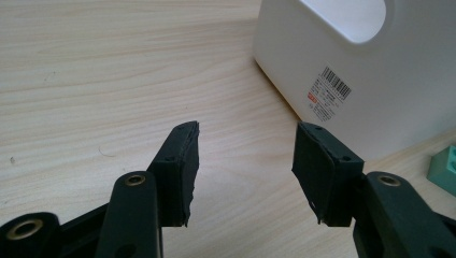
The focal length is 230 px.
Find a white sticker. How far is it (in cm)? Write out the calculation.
Position in the image: (329, 91)
Endpoints: (314, 83), (340, 109)
Size in pixels = sqrt((340 - 314)^2 + (109 - 83)^2) = 37 px
True size ≈ 2.6 cm
Distance = focal length * true size / size in pixels = 230 * 2.6 / 37 = 16.2 cm
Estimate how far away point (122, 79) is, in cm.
20.8
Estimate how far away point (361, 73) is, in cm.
13.4
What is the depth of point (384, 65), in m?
0.124
